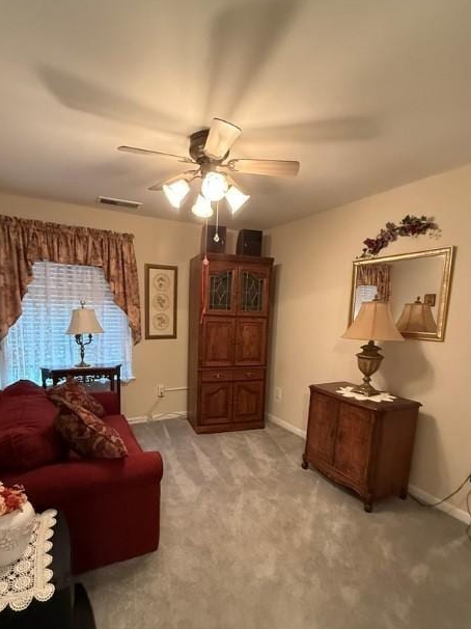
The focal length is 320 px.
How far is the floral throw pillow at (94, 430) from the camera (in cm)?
163.4
